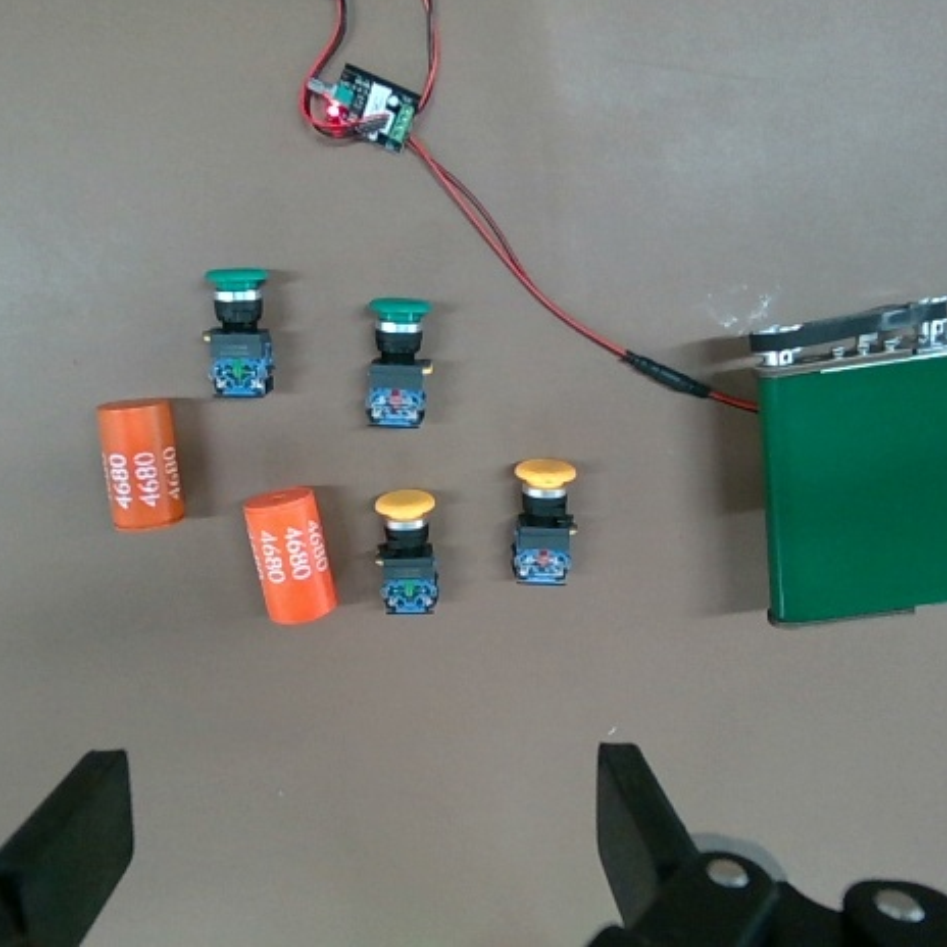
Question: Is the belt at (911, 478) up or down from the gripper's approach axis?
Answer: Up

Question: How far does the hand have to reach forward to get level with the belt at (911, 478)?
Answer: 287 mm

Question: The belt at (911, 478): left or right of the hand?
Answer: Right

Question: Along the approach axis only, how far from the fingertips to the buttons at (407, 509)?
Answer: 343 mm

